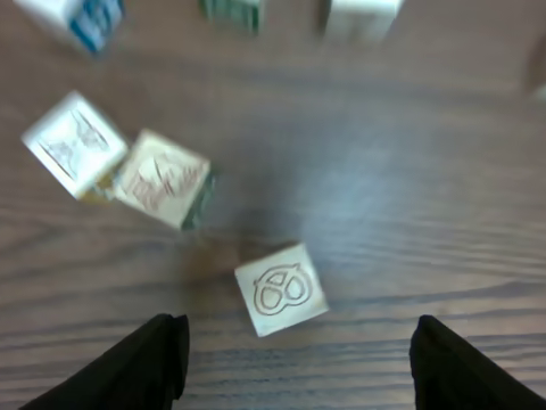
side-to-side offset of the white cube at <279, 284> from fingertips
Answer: left: 0.002 metres
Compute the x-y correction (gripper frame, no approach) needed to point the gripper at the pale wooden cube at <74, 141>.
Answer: left: 0.084 metres / up: 0.030 metres
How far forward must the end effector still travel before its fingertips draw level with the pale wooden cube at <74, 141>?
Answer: 0.073 metres
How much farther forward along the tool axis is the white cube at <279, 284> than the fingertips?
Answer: 0.047 metres
